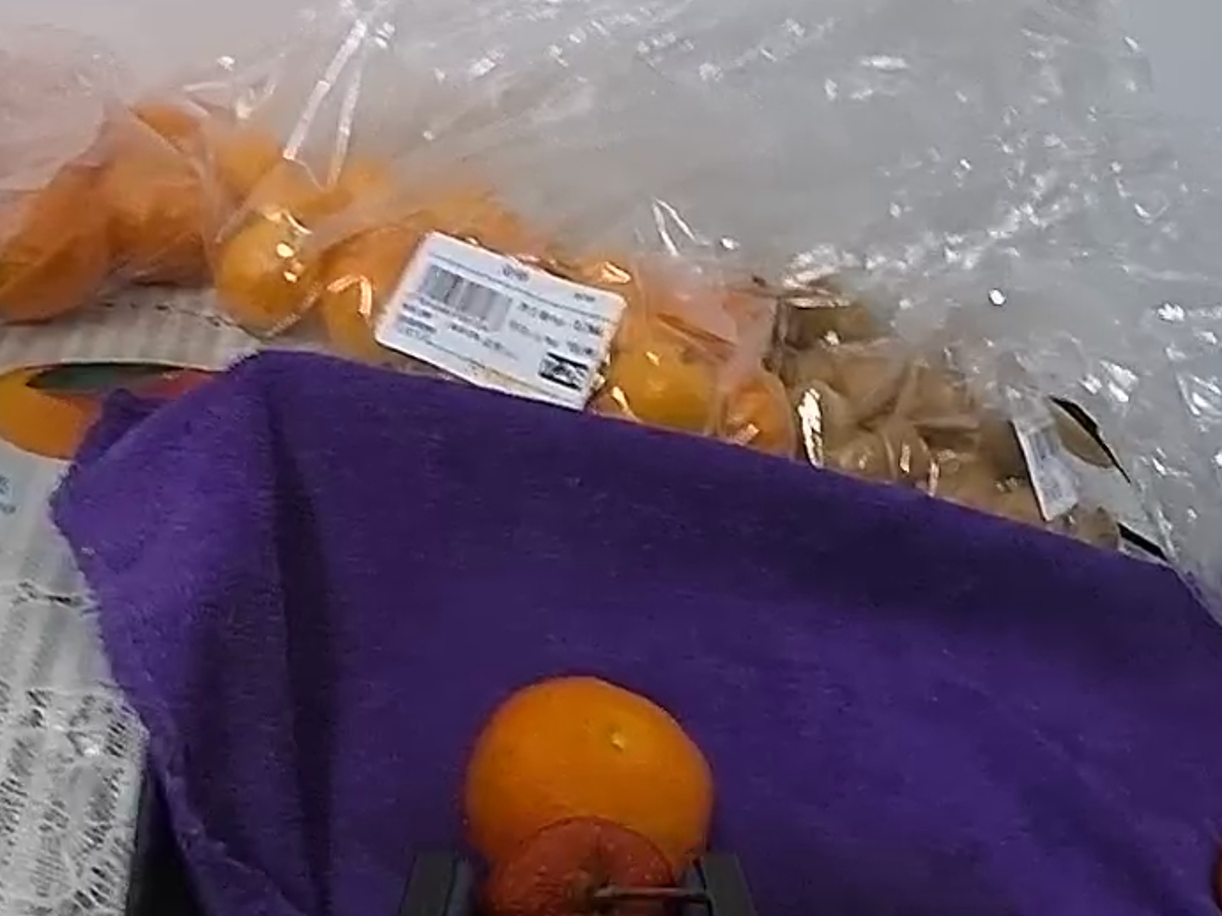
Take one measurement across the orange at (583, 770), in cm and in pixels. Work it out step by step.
Real size: about 3.9 cm
Edge pixels: (468, 768), (710, 774)
Size in the image = sqrt((710 - 468)^2 + (774 - 768)^2) = 242 px
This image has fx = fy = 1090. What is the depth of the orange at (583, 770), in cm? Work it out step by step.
Depth = focal length * real size / size in the image = 1090 * 3.9 / 242 = 17.6 cm
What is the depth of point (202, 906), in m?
0.136
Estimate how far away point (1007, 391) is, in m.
0.307
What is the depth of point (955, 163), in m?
0.318
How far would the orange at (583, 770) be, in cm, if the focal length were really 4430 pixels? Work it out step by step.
Depth = focal length * real size / size in the image = 4430 * 3.9 / 242 = 71.4 cm
